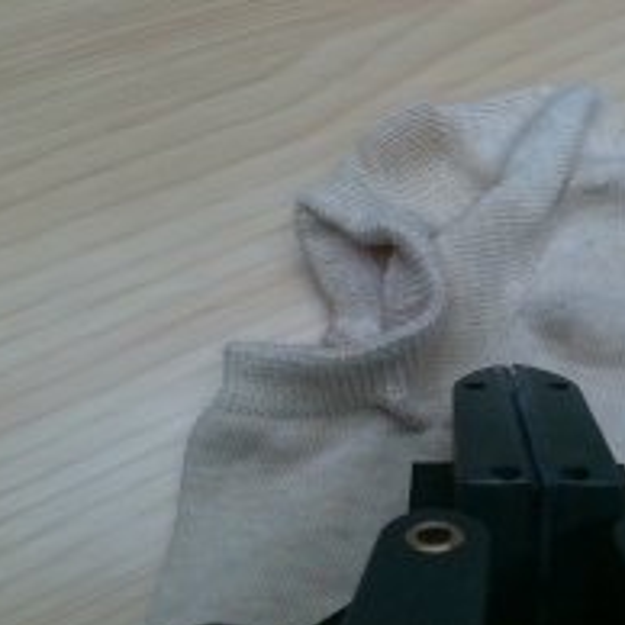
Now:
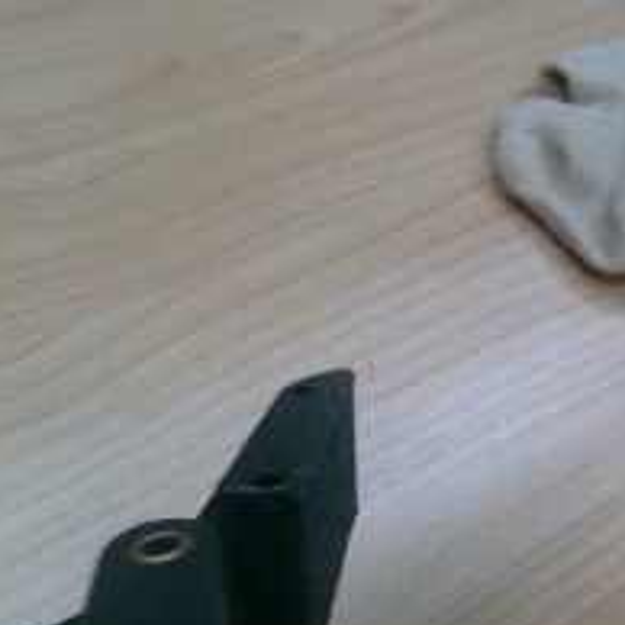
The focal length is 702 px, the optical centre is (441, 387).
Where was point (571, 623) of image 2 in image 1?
out of view
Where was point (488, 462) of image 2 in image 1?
out of view
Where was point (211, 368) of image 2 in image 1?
[467, 97]
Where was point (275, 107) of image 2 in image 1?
out of view
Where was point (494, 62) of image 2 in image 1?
out of view
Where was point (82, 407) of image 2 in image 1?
[332, 131]
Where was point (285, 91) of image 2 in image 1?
out of view
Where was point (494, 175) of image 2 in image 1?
out of view
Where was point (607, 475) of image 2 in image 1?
out of view
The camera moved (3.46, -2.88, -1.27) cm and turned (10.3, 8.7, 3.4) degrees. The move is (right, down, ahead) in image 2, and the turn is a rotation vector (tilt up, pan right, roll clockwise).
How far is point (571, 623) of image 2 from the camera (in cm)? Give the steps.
Match in image 1: out of view, so can't triangulate
Depth ≈ 14.3 cm
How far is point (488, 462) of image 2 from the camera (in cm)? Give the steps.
Match in image 1: out of view, so can't triangulate
Depth ≈ 16.1 cm
